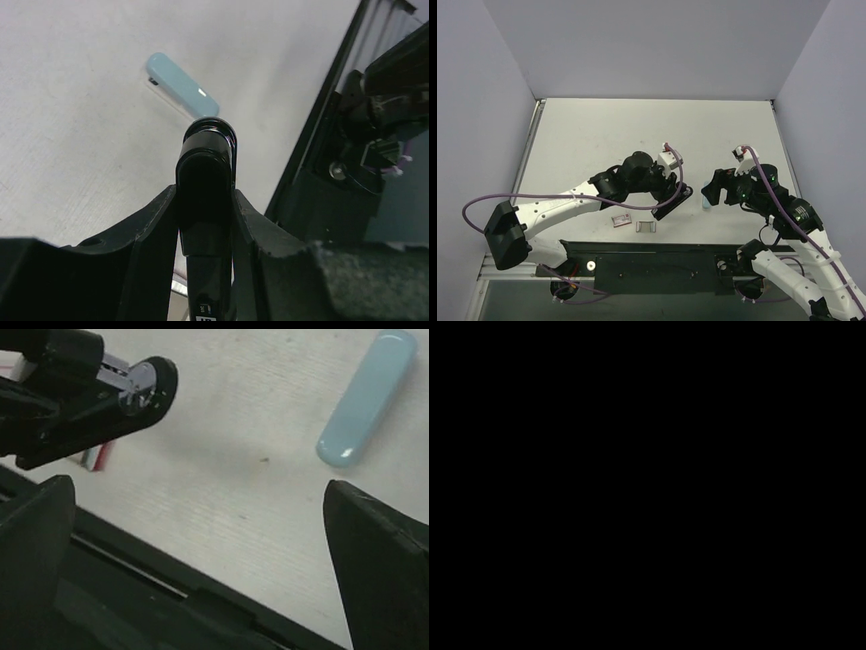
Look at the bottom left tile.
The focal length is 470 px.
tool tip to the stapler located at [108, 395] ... 0.089 meters
